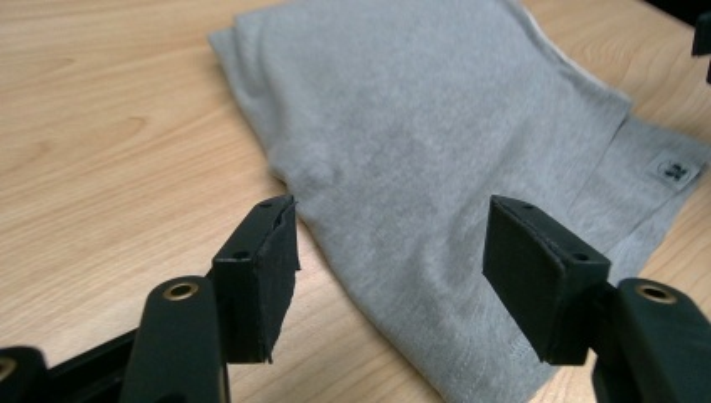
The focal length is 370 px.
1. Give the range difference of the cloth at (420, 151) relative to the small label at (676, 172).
-4.3 cm.
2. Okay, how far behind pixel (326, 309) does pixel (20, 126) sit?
2.7 cm.
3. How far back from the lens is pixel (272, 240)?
7.8 cm.
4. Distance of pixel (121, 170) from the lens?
16.9 cm.
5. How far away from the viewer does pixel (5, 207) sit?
14.9 cm.
